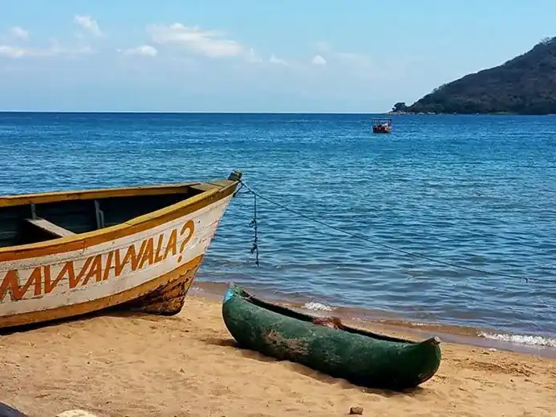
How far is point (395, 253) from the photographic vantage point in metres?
17.8

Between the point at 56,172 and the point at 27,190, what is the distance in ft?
33.8

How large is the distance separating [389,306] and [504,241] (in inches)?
278

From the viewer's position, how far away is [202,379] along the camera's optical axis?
8151 mm

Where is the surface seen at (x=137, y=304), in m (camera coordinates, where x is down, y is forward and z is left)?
(0.99, 10.64, 1.45)

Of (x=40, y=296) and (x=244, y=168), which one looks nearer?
(x=40, y=296)

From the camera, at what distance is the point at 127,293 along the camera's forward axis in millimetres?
10168

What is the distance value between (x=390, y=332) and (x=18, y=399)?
5.53m

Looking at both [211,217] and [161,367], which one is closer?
[161,367]

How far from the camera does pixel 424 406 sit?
7736mm

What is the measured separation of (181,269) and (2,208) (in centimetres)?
210

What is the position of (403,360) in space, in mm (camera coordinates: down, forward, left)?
(1153, 7832, -955)

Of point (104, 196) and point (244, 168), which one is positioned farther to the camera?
point (244, 168)

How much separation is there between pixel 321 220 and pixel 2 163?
2980 centimetres

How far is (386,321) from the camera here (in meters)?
12.4

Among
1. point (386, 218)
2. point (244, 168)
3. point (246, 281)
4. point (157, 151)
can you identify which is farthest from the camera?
point (157, 151)

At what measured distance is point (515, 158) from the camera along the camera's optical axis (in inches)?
2159

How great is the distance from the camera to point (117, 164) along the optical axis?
50155mm

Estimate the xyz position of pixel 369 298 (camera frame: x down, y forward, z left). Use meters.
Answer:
(1.21, 13.85, -1.22)

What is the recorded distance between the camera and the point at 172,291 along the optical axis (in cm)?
1091

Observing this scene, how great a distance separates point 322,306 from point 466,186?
2145 centimetres

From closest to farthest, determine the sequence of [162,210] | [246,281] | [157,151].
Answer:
[162,210]
[246,281]
[157,151]

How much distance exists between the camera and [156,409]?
7106mm
